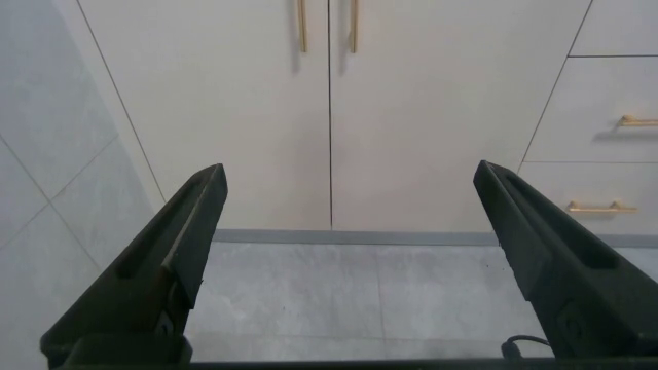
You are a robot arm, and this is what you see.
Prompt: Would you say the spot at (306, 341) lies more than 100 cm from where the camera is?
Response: No

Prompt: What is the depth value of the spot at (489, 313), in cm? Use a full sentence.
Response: In this image, the depth of the spot at (489, 313) is roughly 83.1 cm.

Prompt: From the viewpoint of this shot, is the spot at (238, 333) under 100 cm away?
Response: Yes

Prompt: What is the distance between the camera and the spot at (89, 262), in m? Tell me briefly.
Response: The spot at (89, 262) sits 0.618 m from the camera.

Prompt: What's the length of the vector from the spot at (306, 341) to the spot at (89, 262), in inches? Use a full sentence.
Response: The direct distance between the spot at (306, 341) and the spot at (89, 262) works out to 19.2 in.

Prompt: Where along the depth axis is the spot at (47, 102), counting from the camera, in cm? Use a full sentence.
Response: The distance between the lens and the spot at (47, 102) is 52.6 cm.

